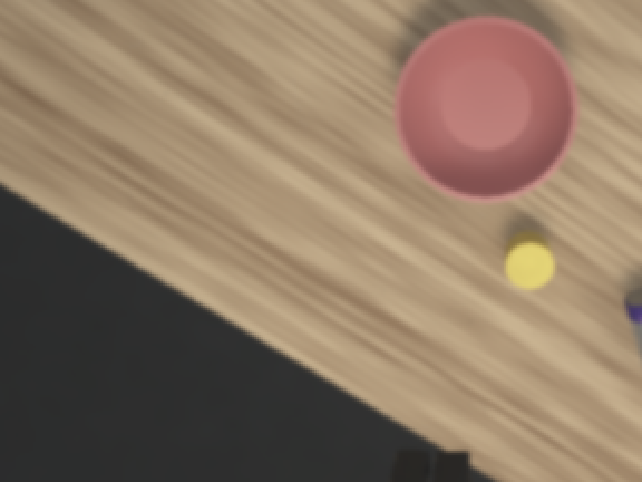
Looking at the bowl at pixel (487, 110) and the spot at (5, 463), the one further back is the spot at (5, 463).
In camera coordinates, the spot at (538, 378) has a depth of 473 mm.
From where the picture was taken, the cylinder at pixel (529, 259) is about 426 mm away.
